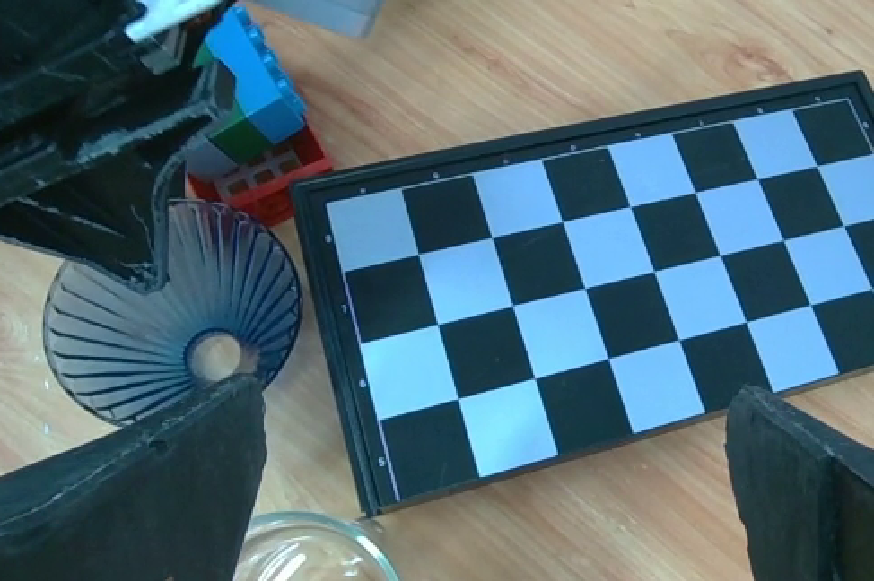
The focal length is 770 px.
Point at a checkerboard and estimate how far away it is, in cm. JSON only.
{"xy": [578, 277], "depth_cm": 36.6}
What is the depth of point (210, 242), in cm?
32.4
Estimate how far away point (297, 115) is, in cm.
37.1
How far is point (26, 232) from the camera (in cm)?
26.0
